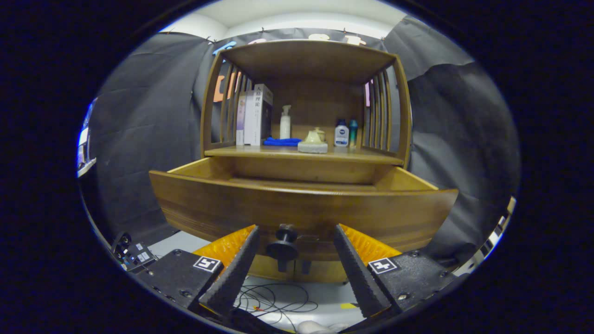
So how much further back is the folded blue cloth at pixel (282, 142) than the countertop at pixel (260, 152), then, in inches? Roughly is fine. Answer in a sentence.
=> Along the depth axis, the folded blue cloth at pixel (282, 142) lies beyond the countertop at pixel (260, 152) by 7 inches.
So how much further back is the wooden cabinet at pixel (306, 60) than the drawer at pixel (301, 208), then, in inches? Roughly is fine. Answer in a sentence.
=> Along the depth axis, the wooden cabinet at pixel (306, 60) lies beyond the drawer at pixel (301, 208) by 10 inches.
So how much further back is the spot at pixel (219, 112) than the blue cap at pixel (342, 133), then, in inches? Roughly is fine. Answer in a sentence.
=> Along the depth axis, the spot at pixel (219, 112) lies beyond the blue cap at pixel (342, 133) by 14 inches.
